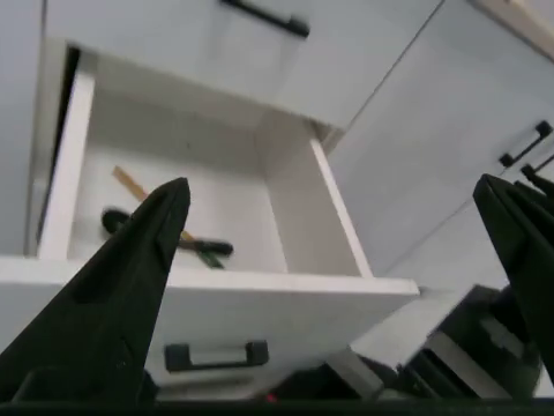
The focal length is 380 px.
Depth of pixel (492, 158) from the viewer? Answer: 633 millimeters
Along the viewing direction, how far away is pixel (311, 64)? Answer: 413 millimeters
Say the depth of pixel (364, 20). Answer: 382 millimeters
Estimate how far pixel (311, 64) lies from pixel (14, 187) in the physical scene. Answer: 380 millimeters
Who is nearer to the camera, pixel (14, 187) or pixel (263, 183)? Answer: pixel (14, 187)
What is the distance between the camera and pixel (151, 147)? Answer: 527 millimeters
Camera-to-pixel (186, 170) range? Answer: 536 millimeters
